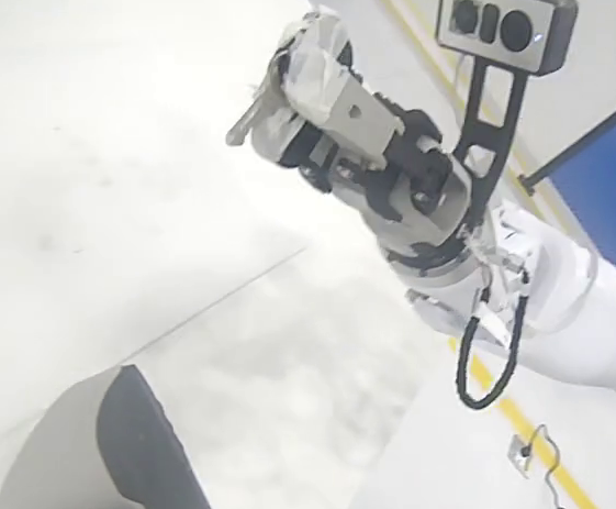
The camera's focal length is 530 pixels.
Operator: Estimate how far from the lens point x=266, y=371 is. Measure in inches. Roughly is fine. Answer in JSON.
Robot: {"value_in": 15}
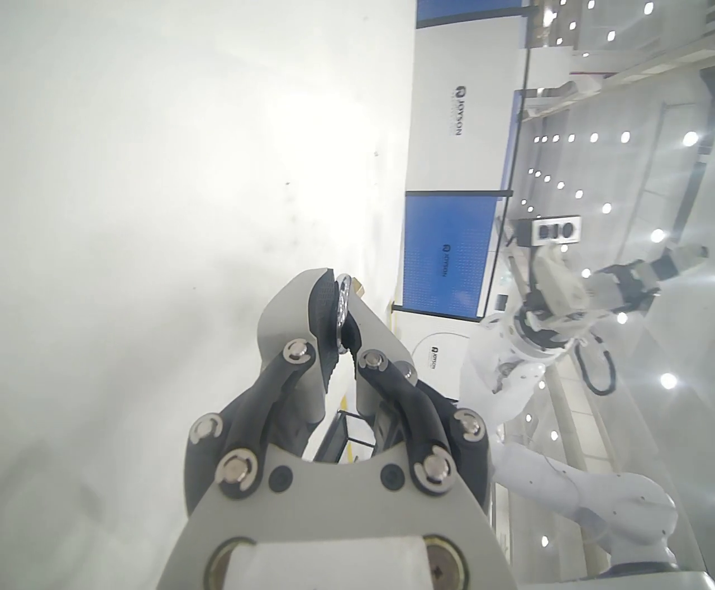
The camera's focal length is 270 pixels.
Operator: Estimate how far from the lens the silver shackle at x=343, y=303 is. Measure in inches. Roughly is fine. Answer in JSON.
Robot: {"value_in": 5}
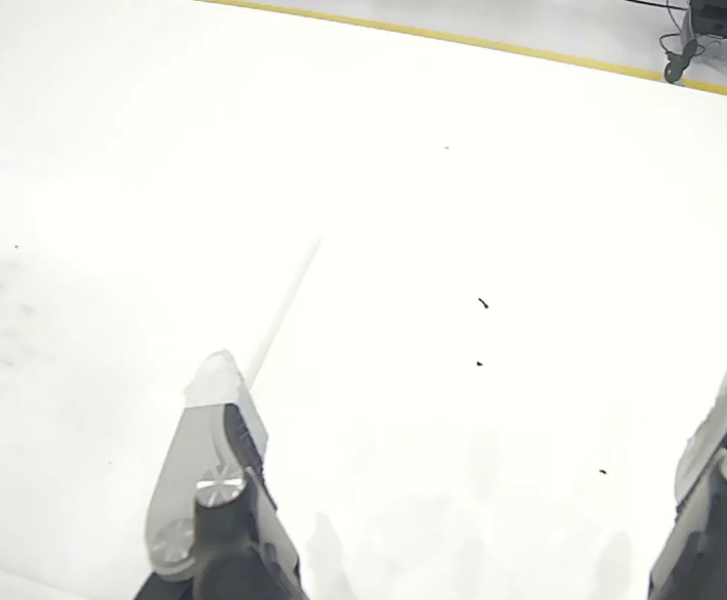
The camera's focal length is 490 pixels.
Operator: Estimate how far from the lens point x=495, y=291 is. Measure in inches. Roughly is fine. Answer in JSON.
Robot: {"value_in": 10}
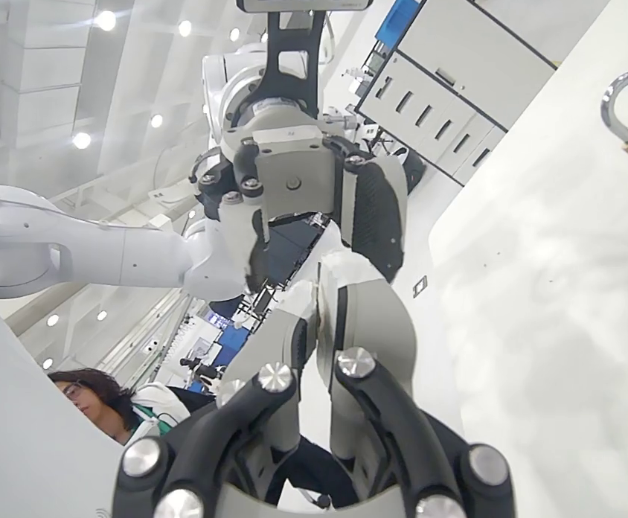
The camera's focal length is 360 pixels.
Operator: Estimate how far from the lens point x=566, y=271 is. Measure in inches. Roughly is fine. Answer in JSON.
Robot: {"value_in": 10}
